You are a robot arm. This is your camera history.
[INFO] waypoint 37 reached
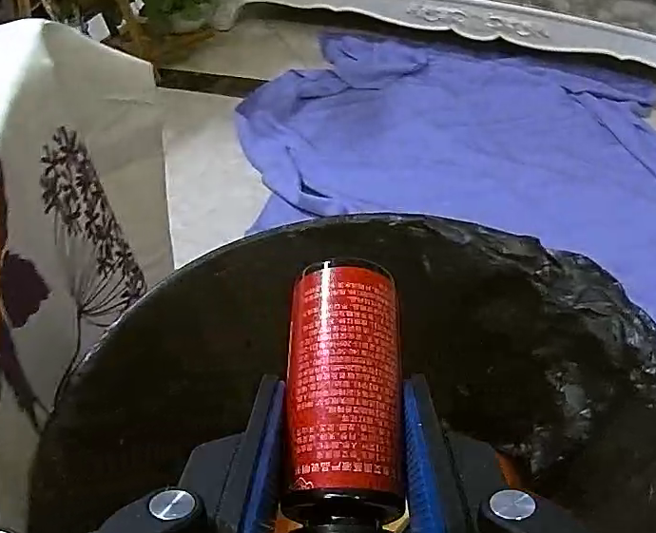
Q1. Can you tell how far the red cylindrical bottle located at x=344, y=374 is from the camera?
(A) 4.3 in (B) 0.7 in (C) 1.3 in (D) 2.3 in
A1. (A) 4.3 in

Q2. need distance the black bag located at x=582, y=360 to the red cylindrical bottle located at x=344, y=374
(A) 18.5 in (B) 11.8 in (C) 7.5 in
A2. (C) 7.5 in

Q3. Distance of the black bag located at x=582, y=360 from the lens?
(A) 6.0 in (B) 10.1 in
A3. (B) 10.1 in

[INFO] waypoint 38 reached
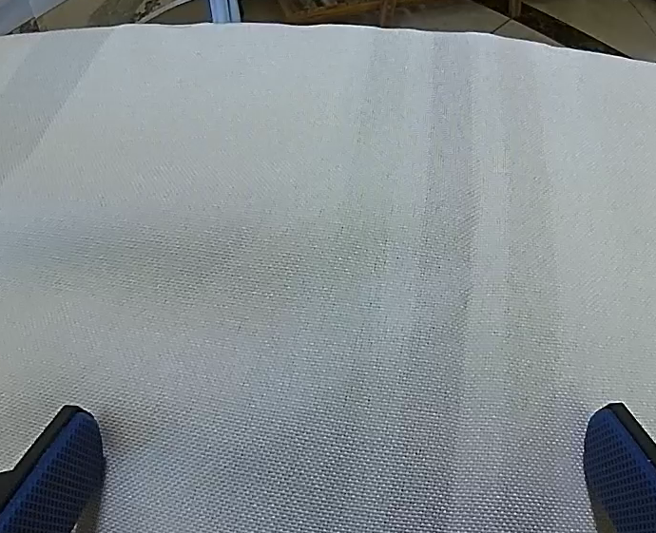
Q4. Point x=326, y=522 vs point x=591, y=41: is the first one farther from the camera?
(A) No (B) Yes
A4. (A) No

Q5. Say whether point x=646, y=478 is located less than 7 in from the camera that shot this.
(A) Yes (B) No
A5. (A) Yes

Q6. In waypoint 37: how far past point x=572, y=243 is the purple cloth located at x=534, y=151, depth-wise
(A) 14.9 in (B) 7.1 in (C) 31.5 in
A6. (B) 7.1 in

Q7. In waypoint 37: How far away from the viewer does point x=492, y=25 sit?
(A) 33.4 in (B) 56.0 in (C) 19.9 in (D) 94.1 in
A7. (B) 56.0 in

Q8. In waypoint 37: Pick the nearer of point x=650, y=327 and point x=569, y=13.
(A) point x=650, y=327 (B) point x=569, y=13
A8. (A) point x=650, y=327

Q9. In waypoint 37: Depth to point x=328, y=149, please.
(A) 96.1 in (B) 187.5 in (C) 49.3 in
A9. (C) 49.3 in

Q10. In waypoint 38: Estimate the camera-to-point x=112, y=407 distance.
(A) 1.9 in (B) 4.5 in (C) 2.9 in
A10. (B) 4.5 in

